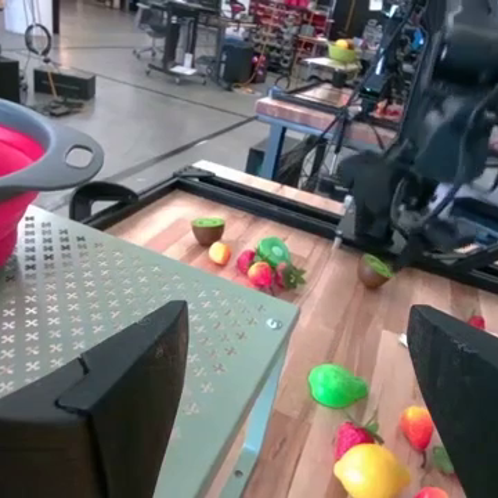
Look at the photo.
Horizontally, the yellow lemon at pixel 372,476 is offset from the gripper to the right.
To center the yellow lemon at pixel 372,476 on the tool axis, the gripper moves 8 centimeters right and 22 centimeters down.
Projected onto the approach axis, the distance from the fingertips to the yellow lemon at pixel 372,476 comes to 16 centimeters.
